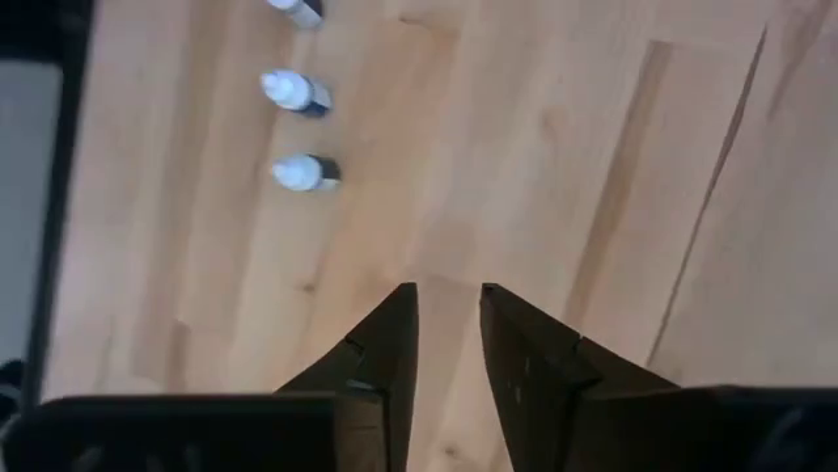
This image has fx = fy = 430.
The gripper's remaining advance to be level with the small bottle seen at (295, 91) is 11.5 centimetres.
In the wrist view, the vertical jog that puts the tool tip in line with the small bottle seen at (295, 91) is 4.9 centimetres up.
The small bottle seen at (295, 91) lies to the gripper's left.
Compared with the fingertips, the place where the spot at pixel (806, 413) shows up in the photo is lower.
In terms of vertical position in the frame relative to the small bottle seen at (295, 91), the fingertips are further down.
